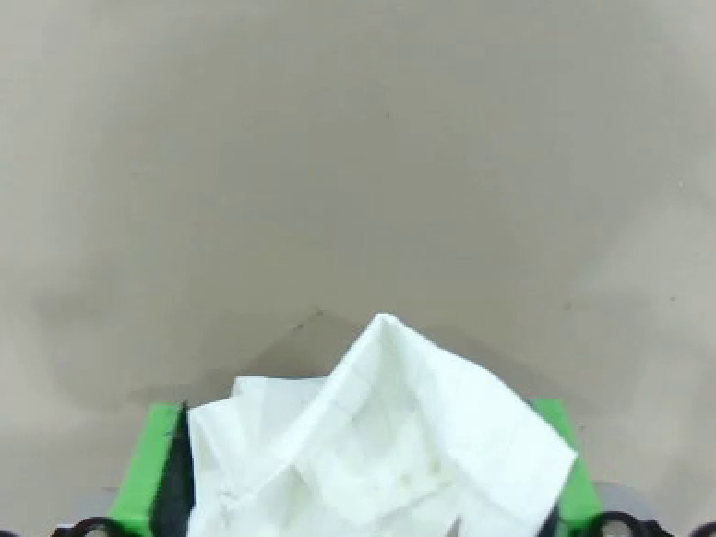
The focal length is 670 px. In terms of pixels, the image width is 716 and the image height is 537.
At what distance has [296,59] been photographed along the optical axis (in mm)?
125

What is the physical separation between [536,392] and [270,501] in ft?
0.228

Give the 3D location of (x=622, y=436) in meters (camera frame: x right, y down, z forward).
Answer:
(0.069, 0.045, 0.163)

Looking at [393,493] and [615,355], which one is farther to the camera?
[615,355]

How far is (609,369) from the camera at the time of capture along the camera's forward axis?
154 millimetres

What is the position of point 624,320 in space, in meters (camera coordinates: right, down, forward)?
(0.062, 0.012, 0.148)

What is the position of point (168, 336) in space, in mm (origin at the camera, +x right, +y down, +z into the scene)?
(-45, 16, 154)

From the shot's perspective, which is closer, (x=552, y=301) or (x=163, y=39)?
(x=163, y=39)

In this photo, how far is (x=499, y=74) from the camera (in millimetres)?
124

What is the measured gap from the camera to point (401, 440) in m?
0.126

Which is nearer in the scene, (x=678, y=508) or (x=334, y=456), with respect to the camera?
(x=334, y=456)

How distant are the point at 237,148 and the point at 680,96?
0.302ft

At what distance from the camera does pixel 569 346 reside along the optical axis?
15.1cm

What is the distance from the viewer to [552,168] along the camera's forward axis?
132 millimetres

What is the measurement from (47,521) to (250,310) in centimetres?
11.0

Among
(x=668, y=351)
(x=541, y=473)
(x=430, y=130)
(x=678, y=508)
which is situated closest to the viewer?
(x=541, y=473)

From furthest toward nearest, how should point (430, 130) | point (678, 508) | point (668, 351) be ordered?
point (678, 508), point (668, 351), point (430, 130)

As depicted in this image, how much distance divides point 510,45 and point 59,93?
3.65 inches

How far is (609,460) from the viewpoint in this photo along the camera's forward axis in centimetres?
16.7

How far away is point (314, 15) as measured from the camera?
0.121 metres

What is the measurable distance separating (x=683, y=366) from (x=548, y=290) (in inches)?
1.75

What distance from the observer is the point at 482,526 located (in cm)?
11.0

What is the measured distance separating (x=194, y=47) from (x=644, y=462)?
0.503ft
